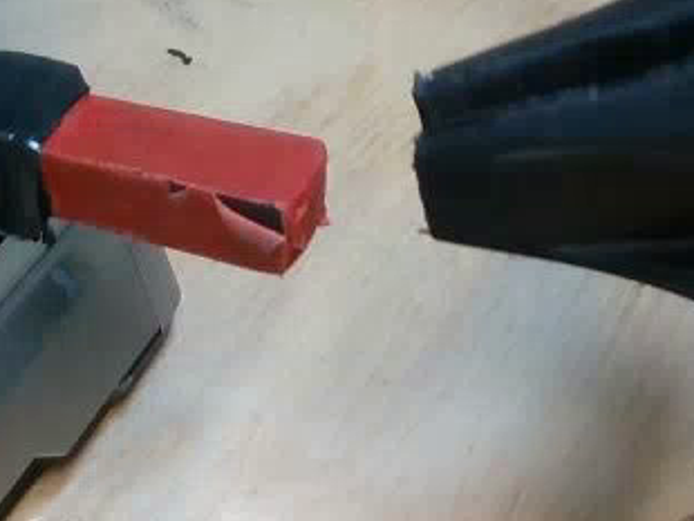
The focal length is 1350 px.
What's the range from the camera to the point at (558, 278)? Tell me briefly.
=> The depth of the point at (558, 278) is 45.7 centimeters.
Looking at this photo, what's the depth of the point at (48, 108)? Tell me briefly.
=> The depth of the point at (48, 108) is 23.4 centimeters.
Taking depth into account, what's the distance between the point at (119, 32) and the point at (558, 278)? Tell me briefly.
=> The straight-line distance between the point at (119, 32) and the point at (558, 278) is 21.3 centimeters.
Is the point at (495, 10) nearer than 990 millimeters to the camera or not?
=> Yes.
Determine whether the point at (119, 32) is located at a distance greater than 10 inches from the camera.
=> Yes.
